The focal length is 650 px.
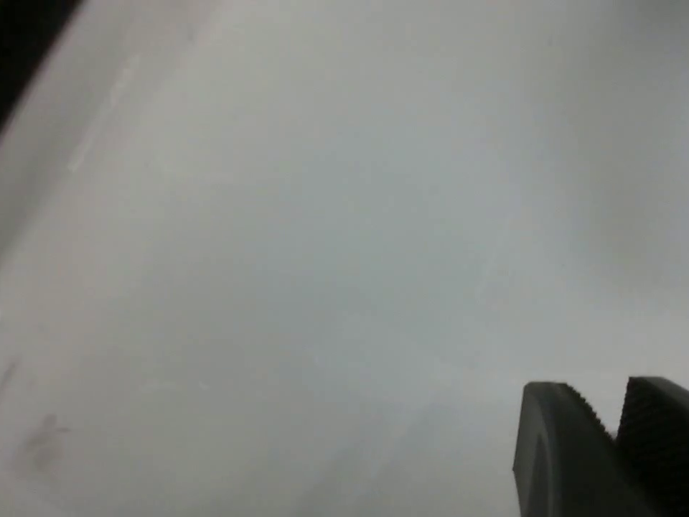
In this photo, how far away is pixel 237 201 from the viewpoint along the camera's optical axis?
0.16 m

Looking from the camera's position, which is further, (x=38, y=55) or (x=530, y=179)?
(x=530, y=179)

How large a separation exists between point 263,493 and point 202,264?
63 mm

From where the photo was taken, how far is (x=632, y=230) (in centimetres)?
20.0

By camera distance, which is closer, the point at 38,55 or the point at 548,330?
the point at 38,55

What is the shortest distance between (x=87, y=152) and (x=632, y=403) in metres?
0.12

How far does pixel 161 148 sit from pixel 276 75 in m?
0.03

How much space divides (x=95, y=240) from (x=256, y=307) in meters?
0.04

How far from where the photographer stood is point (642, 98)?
19.2cm

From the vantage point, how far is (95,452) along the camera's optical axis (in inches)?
6.12

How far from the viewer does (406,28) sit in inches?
6.47

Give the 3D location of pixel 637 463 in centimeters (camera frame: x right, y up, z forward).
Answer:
(4.8, -3.4, 10.6)

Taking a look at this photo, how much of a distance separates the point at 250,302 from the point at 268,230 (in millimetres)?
19

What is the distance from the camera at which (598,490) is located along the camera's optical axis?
8.6 centimetres

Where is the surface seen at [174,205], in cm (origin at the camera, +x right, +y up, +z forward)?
(-4.0, 1.3, 15.3)

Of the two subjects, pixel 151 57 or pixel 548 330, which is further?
pixel 548 330

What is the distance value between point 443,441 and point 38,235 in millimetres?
120

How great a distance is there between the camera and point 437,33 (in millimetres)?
167

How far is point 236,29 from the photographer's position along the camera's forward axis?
0.15 metres

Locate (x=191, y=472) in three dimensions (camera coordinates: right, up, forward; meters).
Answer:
(-0.038, -0.054, 0.164)

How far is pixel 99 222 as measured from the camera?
14.8 centimetres
